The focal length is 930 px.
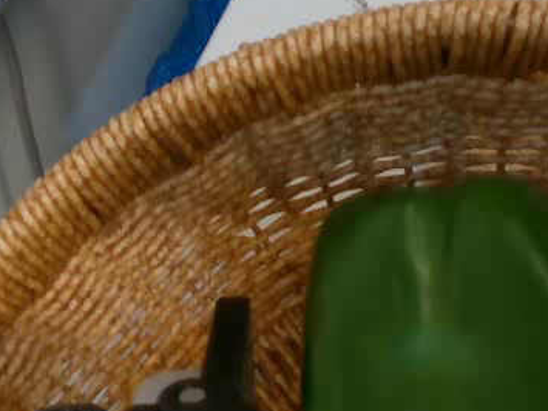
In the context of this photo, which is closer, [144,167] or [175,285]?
[144,167]

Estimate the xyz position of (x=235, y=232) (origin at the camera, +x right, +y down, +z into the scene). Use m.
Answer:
(-0.010, 0.007, 0.239)

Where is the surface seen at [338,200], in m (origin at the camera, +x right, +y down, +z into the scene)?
(0.016, -0.001, 0.231)

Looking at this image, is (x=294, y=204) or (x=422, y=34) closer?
(x=422, y=34)

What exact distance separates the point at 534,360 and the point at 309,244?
73 millimetres

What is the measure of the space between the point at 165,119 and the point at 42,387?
3.29 inches

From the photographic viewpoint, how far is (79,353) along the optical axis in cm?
24.2

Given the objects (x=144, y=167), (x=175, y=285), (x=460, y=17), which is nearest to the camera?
(x=460, y=17)

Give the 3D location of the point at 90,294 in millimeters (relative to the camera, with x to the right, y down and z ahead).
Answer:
(-46, 22, 234)

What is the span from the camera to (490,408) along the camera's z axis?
18.3 cm

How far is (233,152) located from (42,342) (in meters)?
0.068

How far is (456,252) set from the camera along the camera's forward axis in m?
0.190

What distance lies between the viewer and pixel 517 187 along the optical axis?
199mm

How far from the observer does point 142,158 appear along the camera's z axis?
0.208 m

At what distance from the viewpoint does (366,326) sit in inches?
7.51

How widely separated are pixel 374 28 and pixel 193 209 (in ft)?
0.219

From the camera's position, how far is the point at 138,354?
0.250m

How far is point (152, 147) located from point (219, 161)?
0.020m

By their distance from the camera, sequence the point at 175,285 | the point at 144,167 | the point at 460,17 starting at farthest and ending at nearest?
the point at 175,285, the point at 144,167, the point at 460,17

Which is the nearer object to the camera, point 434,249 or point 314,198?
point 434,249

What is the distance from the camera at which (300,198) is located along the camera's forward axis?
0.233 meters

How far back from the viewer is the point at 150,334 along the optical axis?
24.9 centimetres

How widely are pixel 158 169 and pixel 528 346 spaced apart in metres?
0.089
